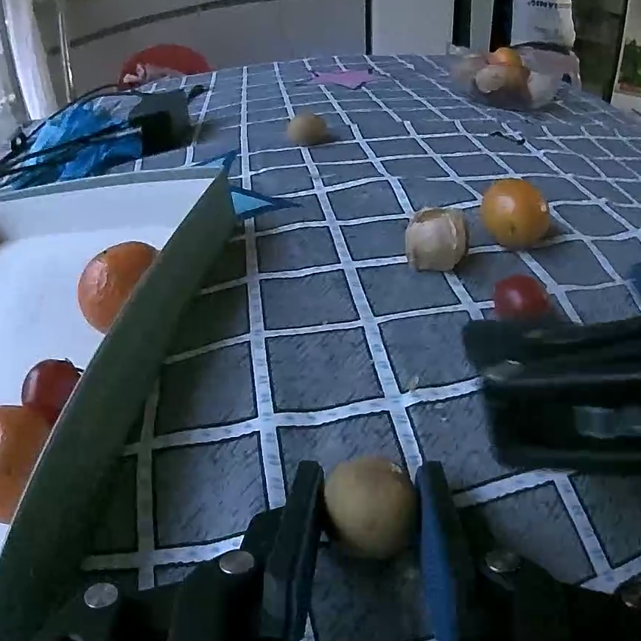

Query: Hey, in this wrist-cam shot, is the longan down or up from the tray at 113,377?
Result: Down.
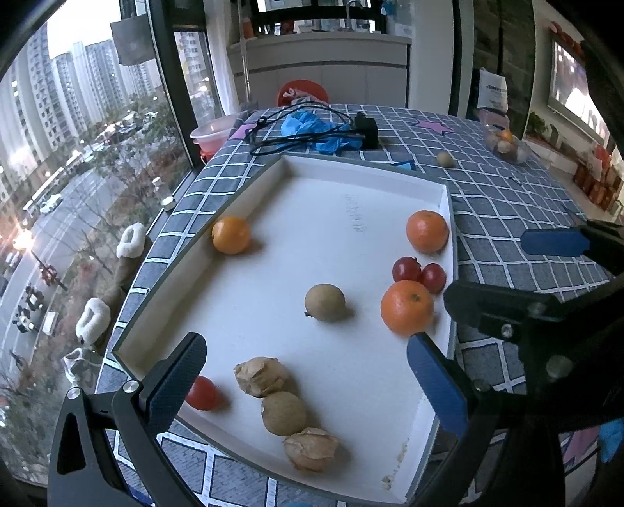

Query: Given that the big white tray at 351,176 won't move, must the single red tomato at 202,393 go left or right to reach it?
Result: Right.
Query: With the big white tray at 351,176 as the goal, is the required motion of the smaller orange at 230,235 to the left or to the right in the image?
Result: Right.
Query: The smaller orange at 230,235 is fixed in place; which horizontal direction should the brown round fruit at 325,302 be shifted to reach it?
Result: Left.
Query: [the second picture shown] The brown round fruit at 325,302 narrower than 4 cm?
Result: Yes.
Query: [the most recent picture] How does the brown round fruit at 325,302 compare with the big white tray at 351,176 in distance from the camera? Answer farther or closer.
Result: Closer.
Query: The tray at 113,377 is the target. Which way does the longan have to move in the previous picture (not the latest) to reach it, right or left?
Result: Left.
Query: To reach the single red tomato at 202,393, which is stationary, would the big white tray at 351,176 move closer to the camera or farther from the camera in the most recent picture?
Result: Closer.
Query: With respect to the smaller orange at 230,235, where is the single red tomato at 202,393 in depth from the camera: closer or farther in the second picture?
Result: Closer.
